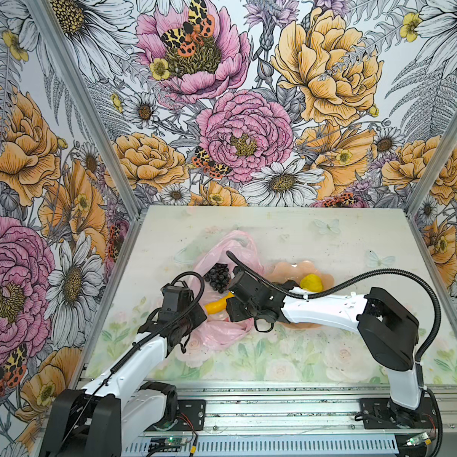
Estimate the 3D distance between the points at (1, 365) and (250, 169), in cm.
89.7
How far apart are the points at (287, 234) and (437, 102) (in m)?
0.665
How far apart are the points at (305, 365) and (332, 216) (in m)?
0.633
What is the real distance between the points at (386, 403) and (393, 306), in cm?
41.0
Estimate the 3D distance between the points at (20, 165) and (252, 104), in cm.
64.7
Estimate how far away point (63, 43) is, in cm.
78.2
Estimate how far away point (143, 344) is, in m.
0.570
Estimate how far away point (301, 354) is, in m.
0.861
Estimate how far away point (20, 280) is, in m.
0.679
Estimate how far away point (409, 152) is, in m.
1.073
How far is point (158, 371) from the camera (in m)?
0.828
